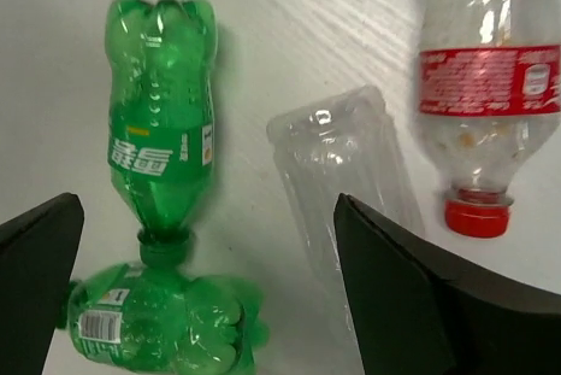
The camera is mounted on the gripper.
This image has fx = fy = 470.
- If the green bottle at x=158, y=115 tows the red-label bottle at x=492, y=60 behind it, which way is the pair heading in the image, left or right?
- Left.
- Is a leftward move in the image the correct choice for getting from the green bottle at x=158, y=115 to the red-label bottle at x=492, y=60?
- No.
